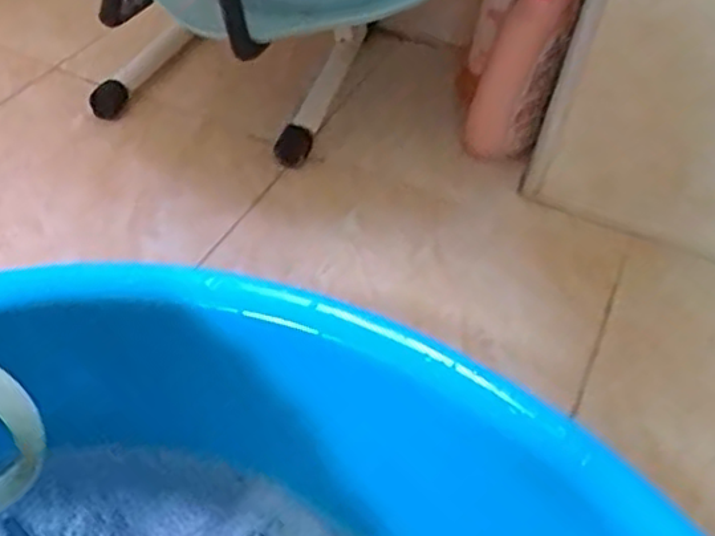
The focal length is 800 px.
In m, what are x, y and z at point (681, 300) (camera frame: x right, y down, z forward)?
(0.243, 0.024, 0.661)

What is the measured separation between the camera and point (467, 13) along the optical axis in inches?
36.89

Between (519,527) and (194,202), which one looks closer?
(519,527)

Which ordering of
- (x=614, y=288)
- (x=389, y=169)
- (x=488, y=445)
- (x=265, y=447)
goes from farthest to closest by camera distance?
(x=389, y=169)
(x=614, y=288)
(x=265, y=447)
(x=488, y=445)

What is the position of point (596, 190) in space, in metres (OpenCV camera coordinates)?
(0.205, -0.068, 0.744)

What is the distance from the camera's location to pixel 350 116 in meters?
0.803

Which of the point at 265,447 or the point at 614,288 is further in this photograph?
the point at 614,288

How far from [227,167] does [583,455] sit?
485mm

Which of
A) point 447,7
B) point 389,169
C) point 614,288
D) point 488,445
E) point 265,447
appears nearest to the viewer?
point 488,445

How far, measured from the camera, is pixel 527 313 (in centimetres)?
65.0

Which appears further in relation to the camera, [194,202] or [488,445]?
[194,202]

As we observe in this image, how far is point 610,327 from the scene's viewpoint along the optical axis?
658mm

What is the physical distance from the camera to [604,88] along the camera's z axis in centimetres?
67.4

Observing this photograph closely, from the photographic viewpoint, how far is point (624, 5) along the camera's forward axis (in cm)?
63.0

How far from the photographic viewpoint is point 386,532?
0.405 m

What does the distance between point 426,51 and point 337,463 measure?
2.242 ft

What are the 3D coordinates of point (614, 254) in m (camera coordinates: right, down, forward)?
(0.206, -0.012, 0.699)

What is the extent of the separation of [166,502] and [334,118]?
1.563 feet

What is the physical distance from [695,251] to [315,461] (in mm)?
454

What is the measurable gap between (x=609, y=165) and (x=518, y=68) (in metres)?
0.119

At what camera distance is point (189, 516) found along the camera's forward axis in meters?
0.399

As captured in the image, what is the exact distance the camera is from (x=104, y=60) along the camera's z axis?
2.823 ft

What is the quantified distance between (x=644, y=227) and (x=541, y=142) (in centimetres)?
11.5
